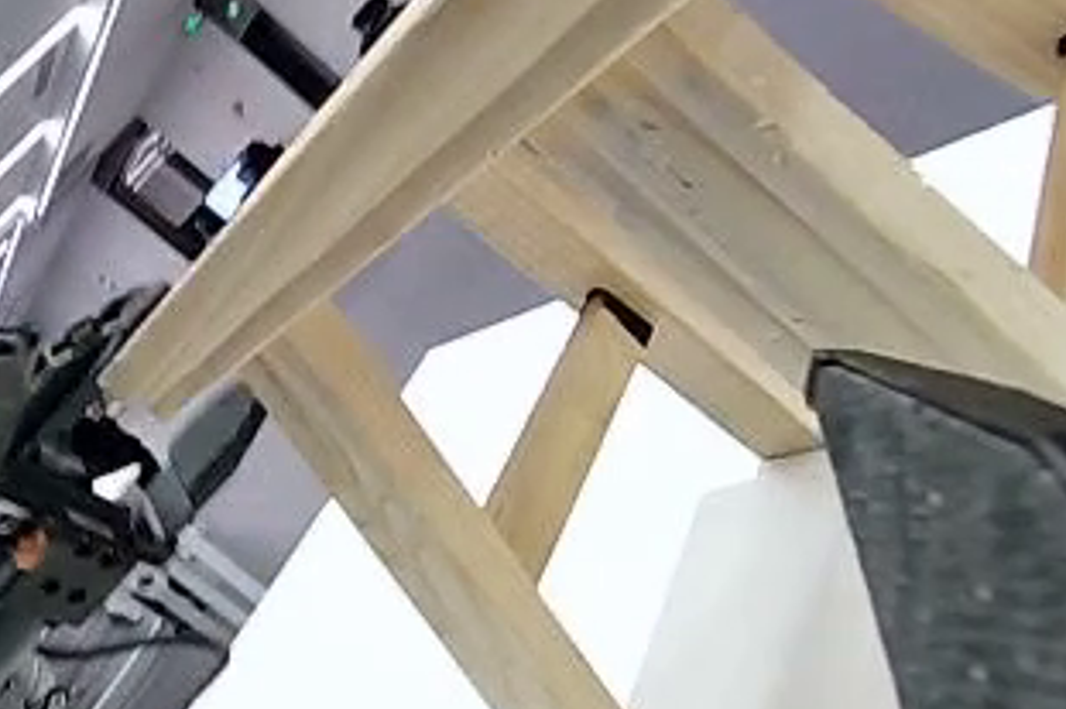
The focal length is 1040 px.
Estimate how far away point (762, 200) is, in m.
0.184
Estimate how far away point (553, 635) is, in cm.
30.1
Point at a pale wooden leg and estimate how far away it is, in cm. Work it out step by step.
Position in the image: (317, 378)
Edge pixels: (445, 642), (530, 579)
Size in pixels = √((530 - 445)² + (642 - 579)²) = 106 px
Real size ≈ 3.0 cm
Depth = focal length · real size / size in pixels = 1040 · 3.0 / 106 = 29.4 cm
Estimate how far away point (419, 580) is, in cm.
29.7
